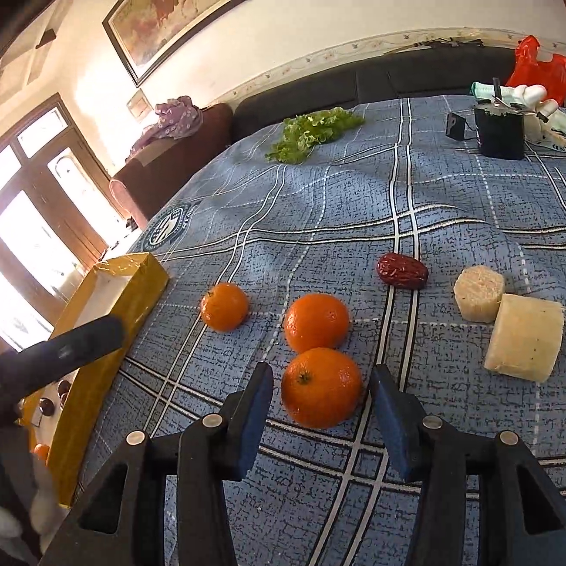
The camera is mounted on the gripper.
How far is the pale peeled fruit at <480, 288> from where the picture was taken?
Around 118mm.
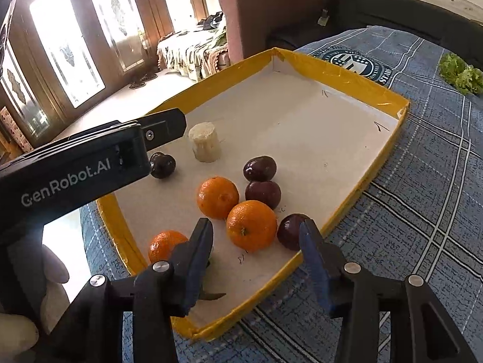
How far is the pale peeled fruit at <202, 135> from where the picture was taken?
Around 215mm.
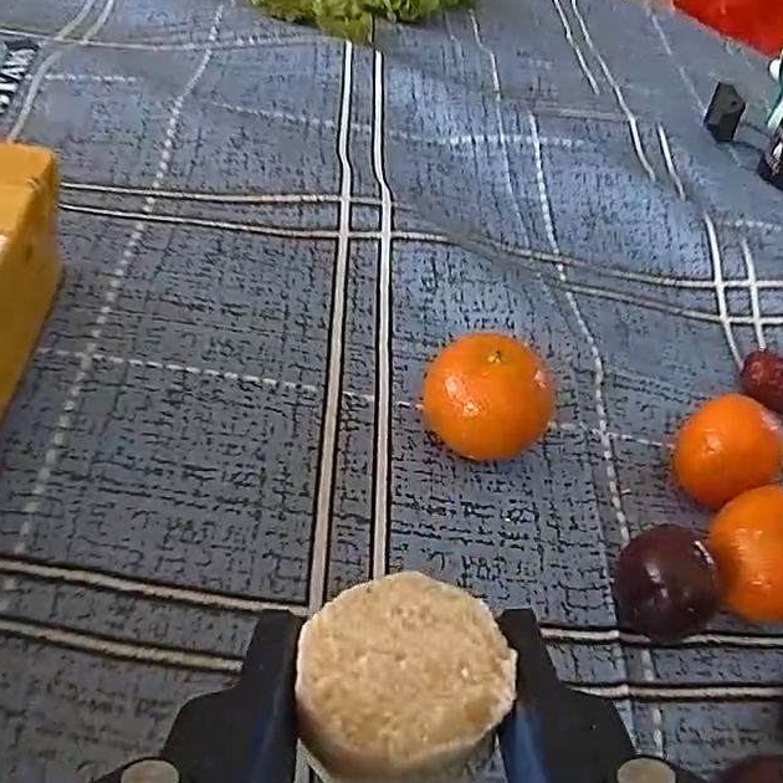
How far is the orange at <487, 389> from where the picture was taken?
Around 195mm.
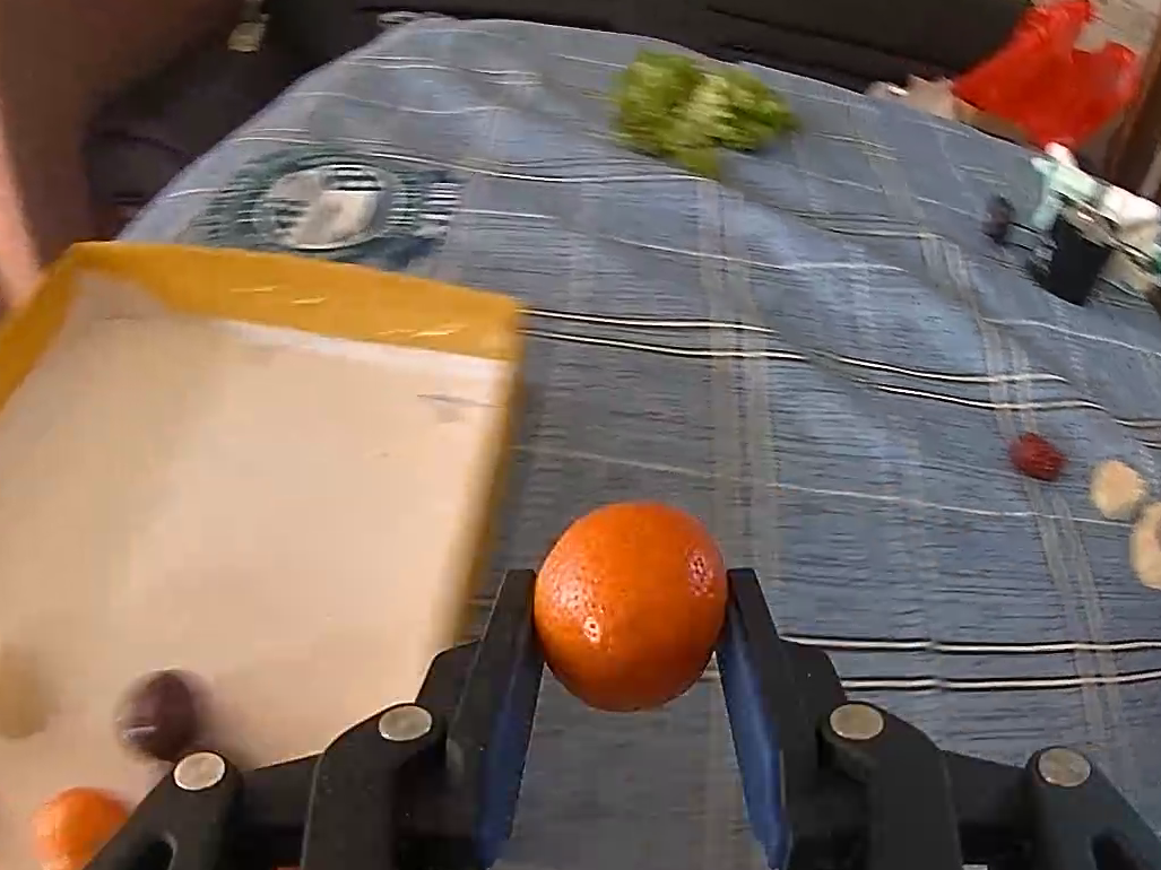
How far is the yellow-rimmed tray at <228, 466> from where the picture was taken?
Around 233mm.
